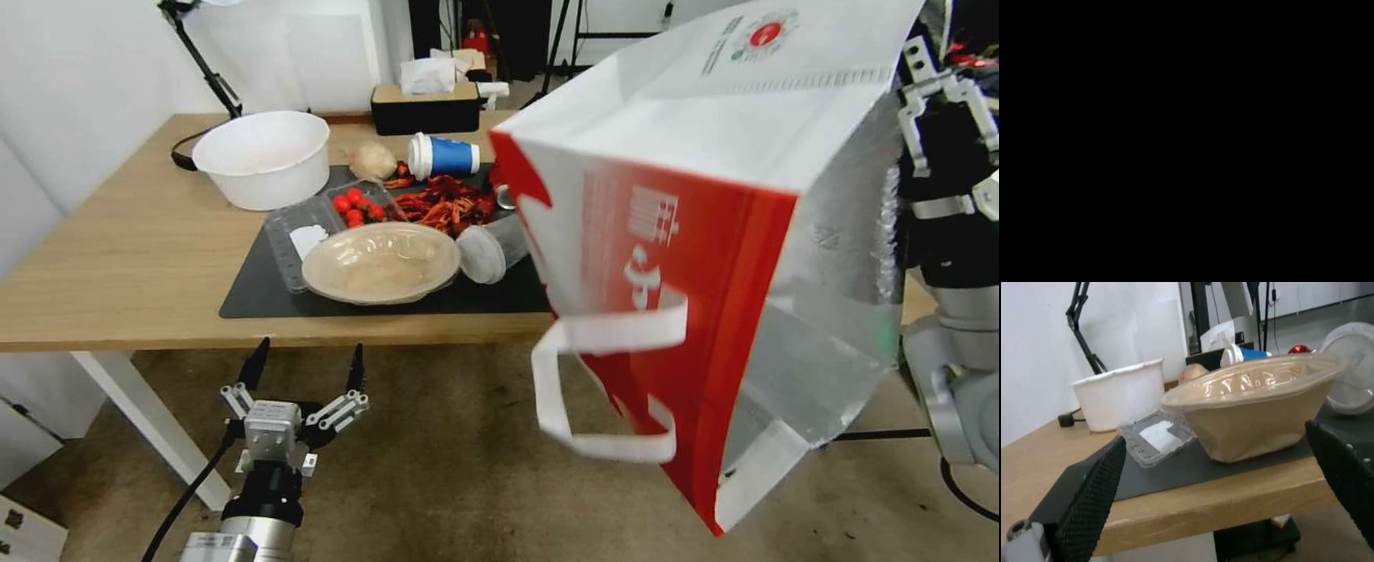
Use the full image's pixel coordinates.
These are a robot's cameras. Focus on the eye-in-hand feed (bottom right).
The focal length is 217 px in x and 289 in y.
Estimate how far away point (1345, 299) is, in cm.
248.9
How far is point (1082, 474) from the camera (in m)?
0.085
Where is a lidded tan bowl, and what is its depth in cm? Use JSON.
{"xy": [1254, 405], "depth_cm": 19.2}
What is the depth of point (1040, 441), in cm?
52.2
